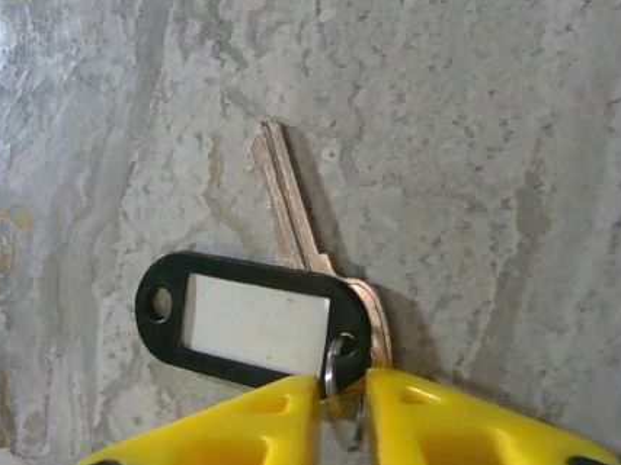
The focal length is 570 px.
The real-world width of the black key tag at (x=250, y=323) is close to 2.2 cm.
Relative to the camera, the black key tag at (x=250, y=323) sits at a depth of 10.7 cm.
